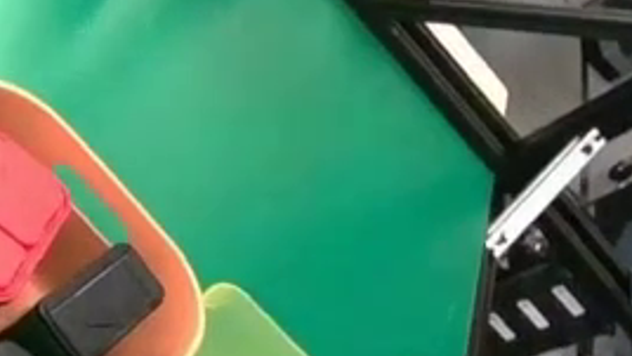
Distance between the spot at x=420, y=34 and the spot at x=541, y=201 please
(1) 8.3 inches
(2) 12.9 inches
(3) 5.3 inches
(4) 20.2 inches

(1)

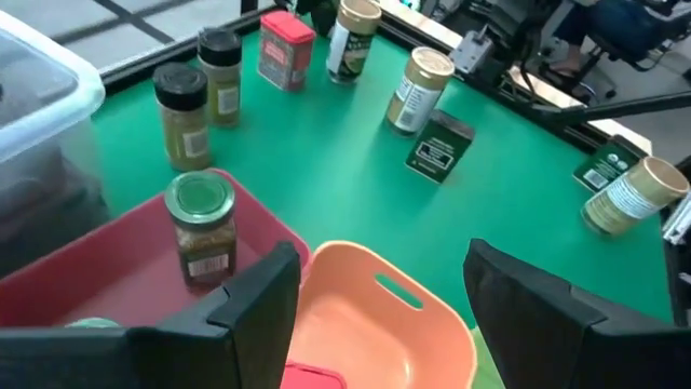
Distance between the spot at x=279, y=164 and the spot at x=19, y=326 please
(1) 10.4 inches
(2) 4.9 inches

(1)

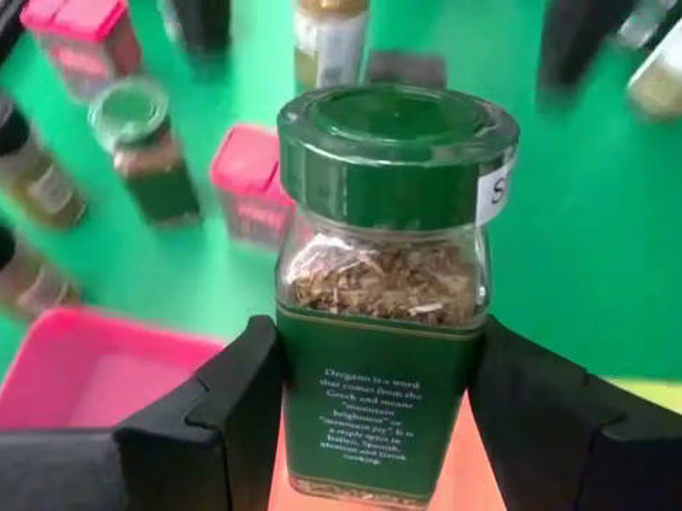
Distance between the spot at x=593, y=368 and the spot at x=252, y=301 please
(1) 20.7 inches
(2) 4.8 inches
(3) 10.0 inches
(4) 42.7 inches

(3)

